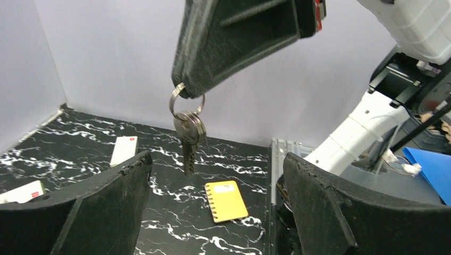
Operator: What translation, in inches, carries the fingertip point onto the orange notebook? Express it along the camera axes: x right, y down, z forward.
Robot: 0.7, 6.3, 15.0
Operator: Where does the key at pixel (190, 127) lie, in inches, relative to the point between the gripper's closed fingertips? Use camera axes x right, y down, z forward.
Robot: -0.5, -0.7, -1.3
